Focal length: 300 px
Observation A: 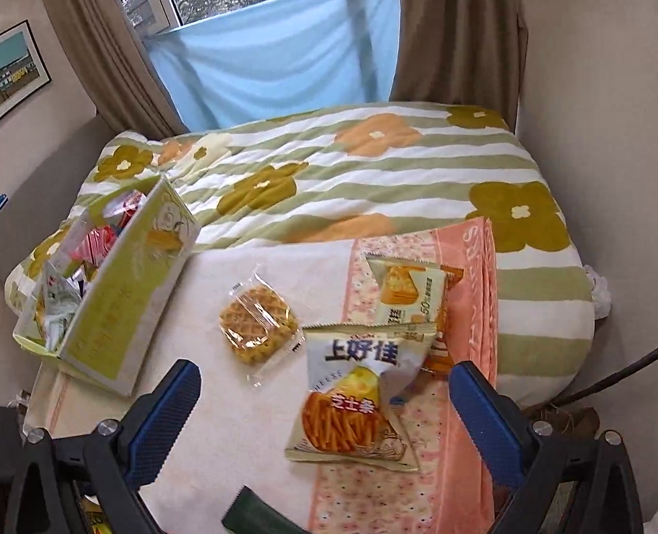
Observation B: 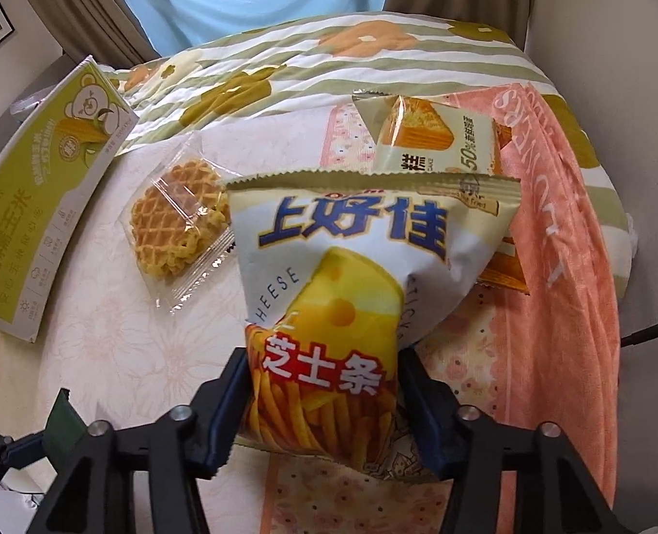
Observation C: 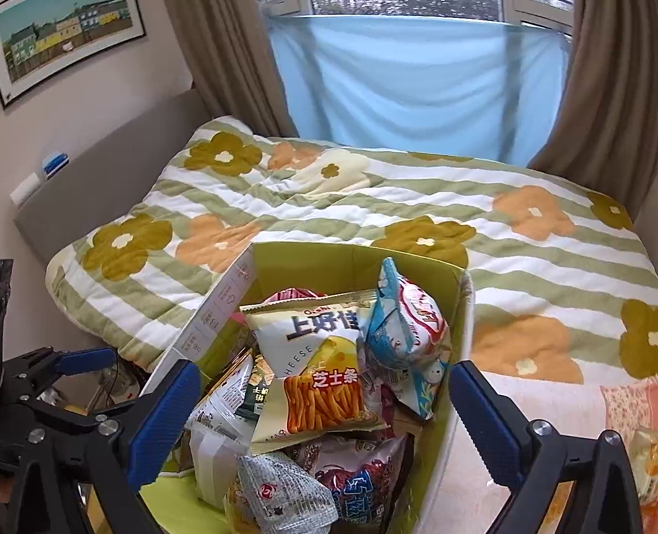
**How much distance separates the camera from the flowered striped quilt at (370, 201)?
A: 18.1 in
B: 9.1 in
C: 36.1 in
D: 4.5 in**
C

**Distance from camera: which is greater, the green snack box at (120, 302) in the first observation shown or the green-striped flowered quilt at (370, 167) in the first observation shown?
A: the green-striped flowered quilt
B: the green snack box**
A

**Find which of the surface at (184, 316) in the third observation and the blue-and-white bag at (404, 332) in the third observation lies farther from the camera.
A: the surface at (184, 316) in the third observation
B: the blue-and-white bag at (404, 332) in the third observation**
A

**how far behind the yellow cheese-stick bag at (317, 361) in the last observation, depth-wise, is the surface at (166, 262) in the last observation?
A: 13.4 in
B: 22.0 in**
B

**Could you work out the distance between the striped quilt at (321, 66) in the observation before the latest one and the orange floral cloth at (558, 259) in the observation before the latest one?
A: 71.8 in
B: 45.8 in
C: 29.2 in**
C

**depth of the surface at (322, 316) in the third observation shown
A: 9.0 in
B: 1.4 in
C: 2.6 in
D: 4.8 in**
A

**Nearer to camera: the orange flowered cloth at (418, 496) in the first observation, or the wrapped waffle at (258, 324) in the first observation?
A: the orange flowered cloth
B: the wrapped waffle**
A

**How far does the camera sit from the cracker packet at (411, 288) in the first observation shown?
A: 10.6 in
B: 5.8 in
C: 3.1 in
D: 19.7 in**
A

